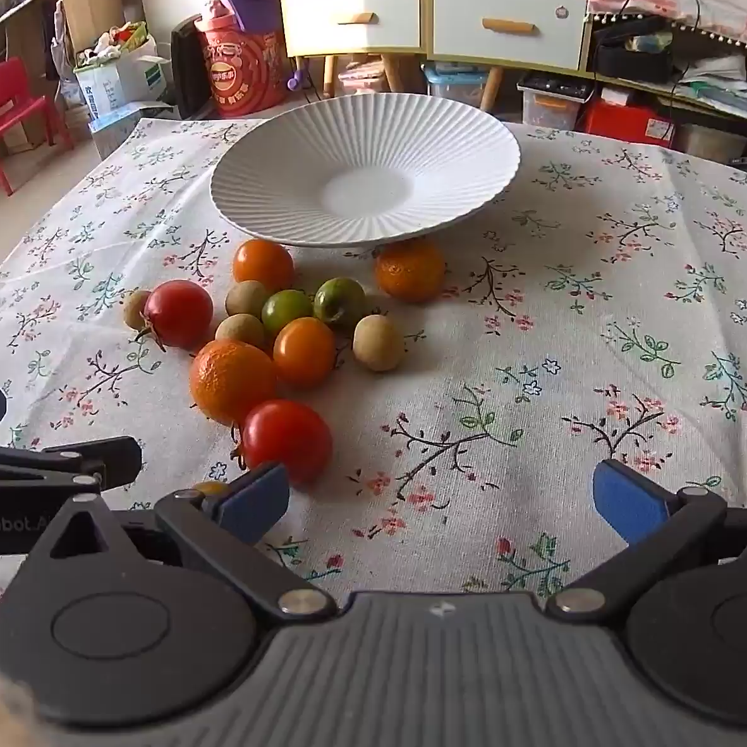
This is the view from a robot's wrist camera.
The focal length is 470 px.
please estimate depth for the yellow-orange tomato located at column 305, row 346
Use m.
Roughly 0.211 meters.
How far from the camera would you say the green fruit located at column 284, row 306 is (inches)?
Roughly 9.0 inches.
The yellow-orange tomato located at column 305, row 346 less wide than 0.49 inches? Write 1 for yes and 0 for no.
0
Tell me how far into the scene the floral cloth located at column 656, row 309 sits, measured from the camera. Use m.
Its depth is about 0.251 meters.
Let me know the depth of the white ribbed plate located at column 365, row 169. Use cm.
That's 33.5 centimeters.
